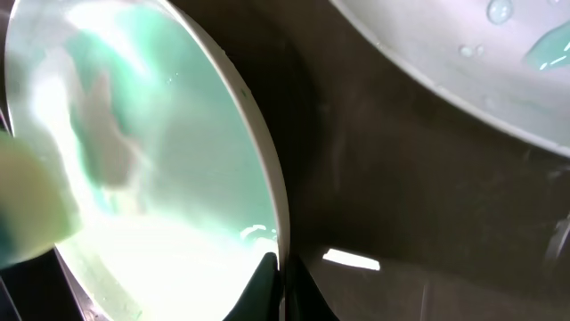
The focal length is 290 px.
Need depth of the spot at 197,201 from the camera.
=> approx. 12.4 centimetres
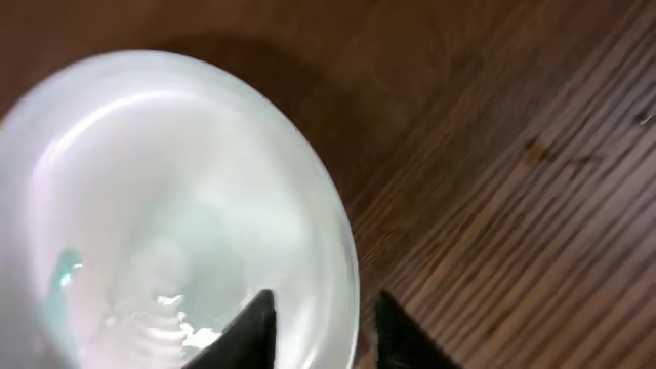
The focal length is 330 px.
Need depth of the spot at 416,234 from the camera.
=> approx. 13.5 centimetres
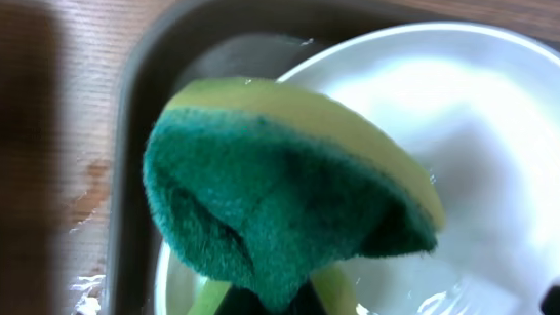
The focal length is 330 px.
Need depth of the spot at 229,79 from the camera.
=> approx. 12.1 centimetres
